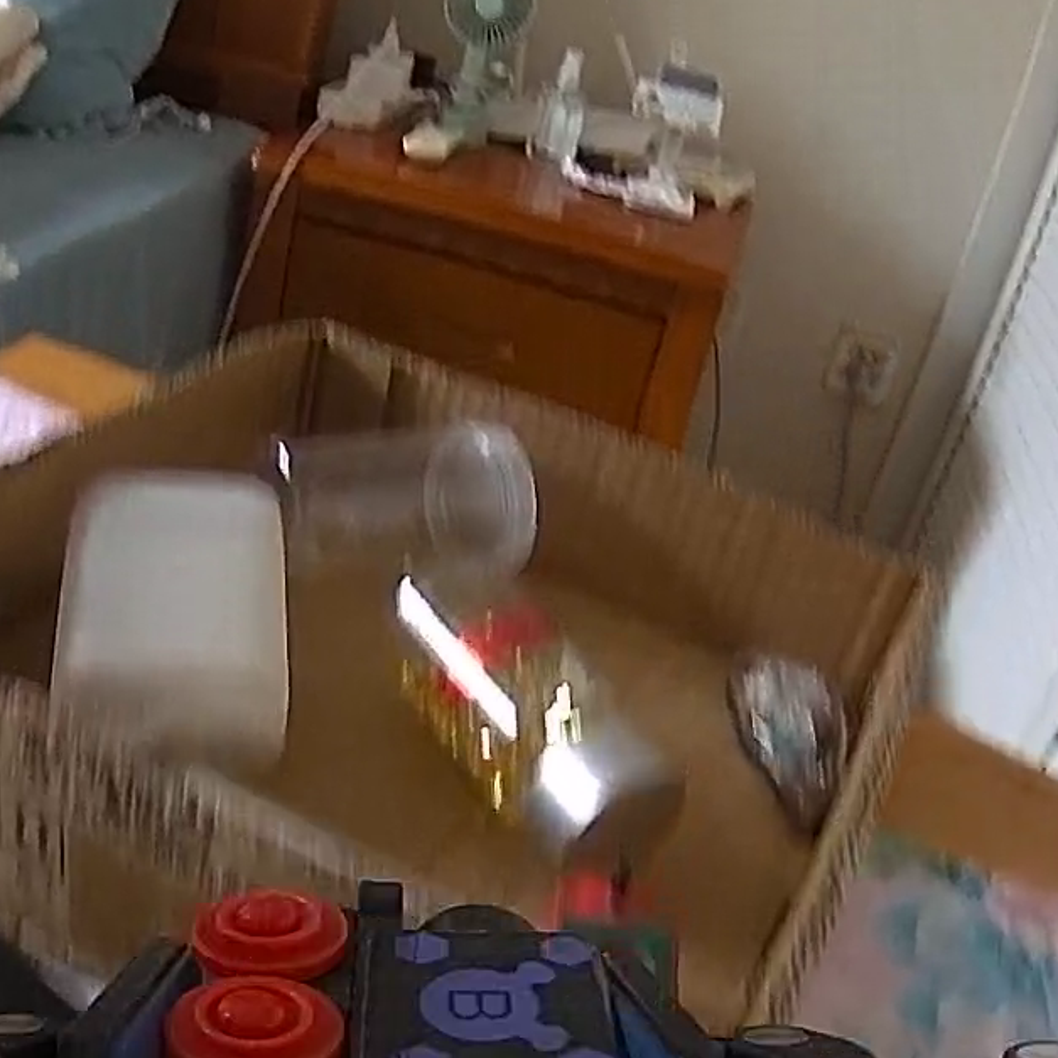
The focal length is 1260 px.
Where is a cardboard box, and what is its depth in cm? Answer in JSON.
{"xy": [86, 847], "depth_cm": 26.8}
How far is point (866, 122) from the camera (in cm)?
130.0
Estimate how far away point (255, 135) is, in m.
1.229
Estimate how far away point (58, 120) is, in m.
1.131
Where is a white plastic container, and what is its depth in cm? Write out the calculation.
Position in the image: (171, 633)
Edge pixels: (60, 611), (286, 626)
Size in pixels = √((286 − 60)² + (626 − 611)²) = 226 px
Actual size ≈ 6.0 cm
Depth = focal length × actual size ÷ size in pixels = 1260 × 6.0 ÷ 226 = 33.5 cm
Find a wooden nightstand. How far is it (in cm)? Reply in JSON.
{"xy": [490, 269], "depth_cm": 113.5}
